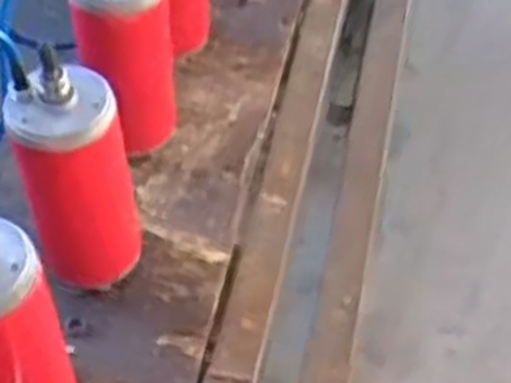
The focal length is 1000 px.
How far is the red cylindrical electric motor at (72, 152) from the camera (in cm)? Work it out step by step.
Edges: (44, 44), (107, 289)
Actual size: about 18.5 cm
Size in the image = sqrt((107 - 44)^2 + (289 - 44)^2) = 253 px
Distance from the camera = focal length * actual size / size in the image = 1000 * 18.5 / 253 = 73.1 cm
